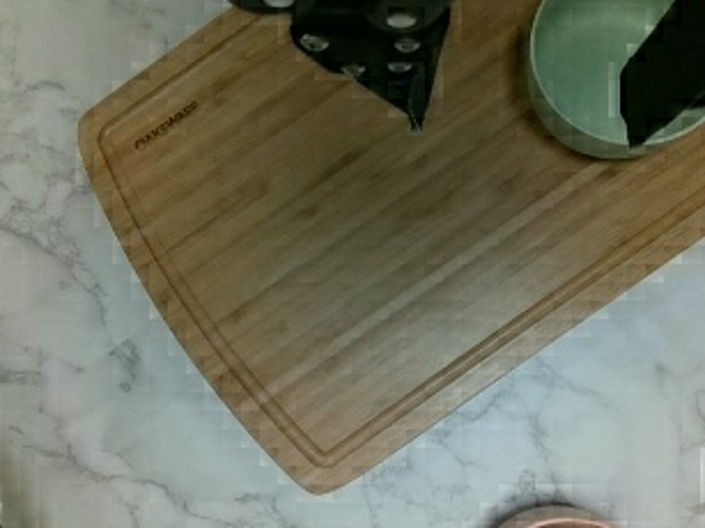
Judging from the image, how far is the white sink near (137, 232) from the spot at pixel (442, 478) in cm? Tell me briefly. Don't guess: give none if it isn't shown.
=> none
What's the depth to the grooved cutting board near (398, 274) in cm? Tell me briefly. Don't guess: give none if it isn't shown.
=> The grooved cutting board near (398, 274) sits about 44.3 cm away.
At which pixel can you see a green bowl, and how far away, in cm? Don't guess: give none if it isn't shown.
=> (582, 67), 43.2 cm
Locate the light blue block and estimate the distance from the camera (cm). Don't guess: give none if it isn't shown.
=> none
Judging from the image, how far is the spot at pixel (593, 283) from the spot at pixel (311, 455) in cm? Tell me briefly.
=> roughly 20.3 cm
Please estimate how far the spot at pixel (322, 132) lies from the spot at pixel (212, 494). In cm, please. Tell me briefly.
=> That's roughly 24.2 cm.
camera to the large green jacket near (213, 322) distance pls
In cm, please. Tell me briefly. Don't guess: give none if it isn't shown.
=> none
